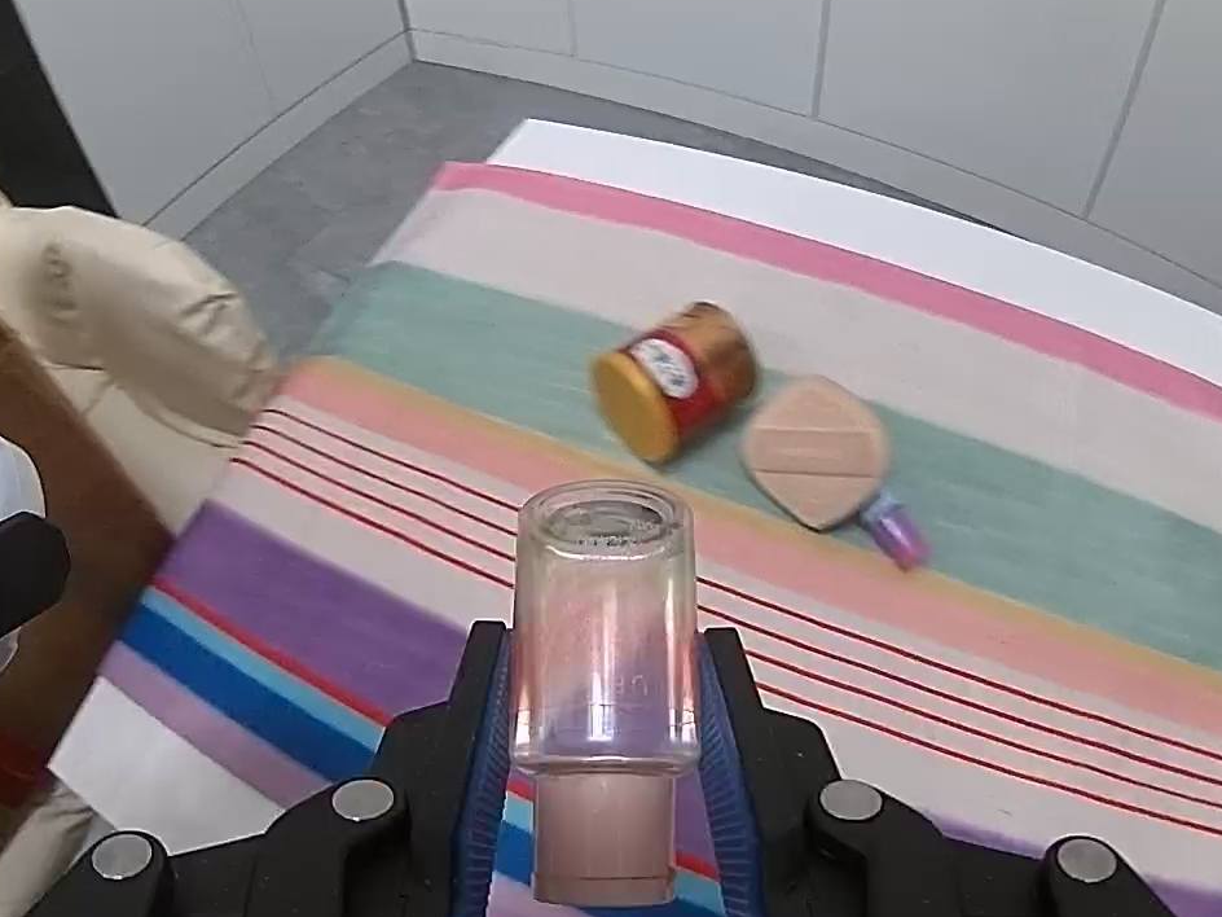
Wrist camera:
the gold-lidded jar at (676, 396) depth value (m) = 0.355
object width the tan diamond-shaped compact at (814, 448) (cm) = 6.8
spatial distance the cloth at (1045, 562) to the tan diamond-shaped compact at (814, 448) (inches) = 5.3
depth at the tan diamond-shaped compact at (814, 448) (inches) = 13.7
